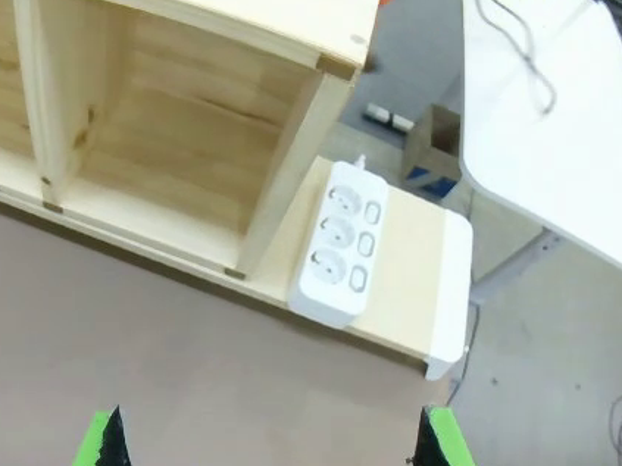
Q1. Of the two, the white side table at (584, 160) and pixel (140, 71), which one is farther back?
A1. white side table at (584, 160)

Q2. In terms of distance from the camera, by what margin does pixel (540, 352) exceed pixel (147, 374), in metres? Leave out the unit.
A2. 1.349

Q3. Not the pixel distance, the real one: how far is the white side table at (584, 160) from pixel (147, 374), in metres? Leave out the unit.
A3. 0.880

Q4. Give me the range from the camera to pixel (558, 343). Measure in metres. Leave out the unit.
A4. 1.888

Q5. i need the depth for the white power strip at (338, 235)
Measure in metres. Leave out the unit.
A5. 0.527

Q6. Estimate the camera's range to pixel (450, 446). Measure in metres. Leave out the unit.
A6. 0.114

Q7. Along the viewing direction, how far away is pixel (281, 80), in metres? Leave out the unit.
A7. 0.527

